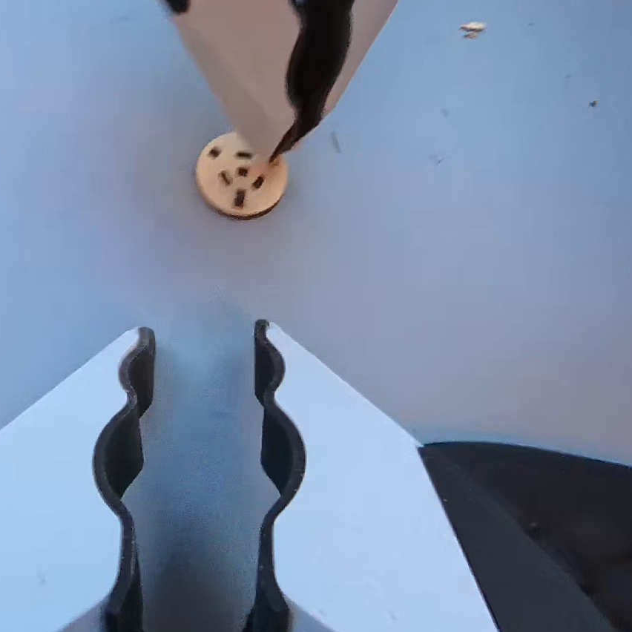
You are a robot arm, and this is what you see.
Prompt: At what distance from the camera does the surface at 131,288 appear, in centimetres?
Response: 15.9 cm.

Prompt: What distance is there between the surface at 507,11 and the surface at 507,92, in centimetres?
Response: 2.9 cm.

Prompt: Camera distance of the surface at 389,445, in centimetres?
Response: 9.7 cm.

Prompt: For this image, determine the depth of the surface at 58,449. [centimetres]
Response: 8.7 cm.

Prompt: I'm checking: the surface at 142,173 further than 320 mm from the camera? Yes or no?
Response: No.

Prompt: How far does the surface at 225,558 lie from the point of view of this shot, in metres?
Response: 0.143 m.

